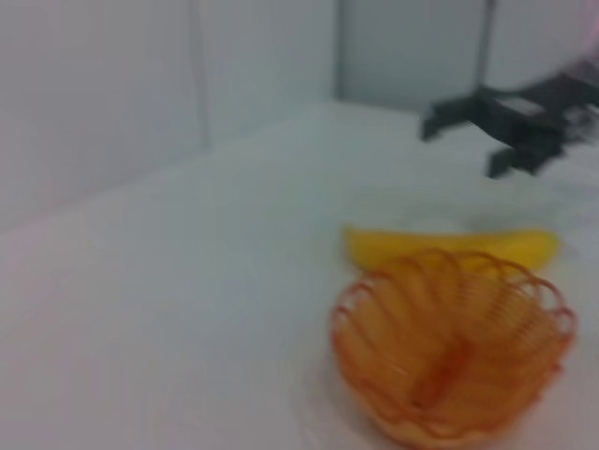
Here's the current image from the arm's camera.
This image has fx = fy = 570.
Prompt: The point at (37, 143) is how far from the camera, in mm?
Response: Maybe 544 millimetres.

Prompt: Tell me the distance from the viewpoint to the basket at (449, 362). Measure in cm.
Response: Approximately 35.9 centimetres.

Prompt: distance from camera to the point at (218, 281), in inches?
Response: 18.0 inches, roughly.

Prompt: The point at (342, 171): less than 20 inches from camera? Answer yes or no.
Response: No.

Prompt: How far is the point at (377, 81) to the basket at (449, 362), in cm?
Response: The distance is about 71.2 centimetres.

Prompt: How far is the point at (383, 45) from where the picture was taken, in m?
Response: 0.956 metres or so.

